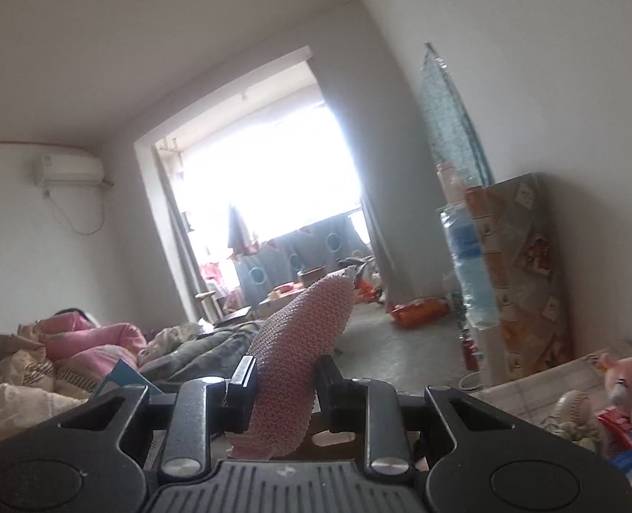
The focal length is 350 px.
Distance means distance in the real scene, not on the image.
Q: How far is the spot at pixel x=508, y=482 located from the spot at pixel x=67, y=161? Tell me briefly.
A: About 3.74 m.
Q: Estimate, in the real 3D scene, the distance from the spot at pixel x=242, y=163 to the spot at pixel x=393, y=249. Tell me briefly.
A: Just about 2.17 m.
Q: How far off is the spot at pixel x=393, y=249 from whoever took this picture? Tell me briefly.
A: 2.62 m, roughly.
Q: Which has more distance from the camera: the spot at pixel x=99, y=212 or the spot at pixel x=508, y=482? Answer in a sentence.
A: The more distant is the spot at pixel x=99, y=212.
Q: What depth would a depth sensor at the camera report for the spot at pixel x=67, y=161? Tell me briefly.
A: Somewhere near 2.75 m.
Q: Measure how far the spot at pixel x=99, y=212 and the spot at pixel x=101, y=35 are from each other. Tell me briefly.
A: Best guess: 1.89 m.
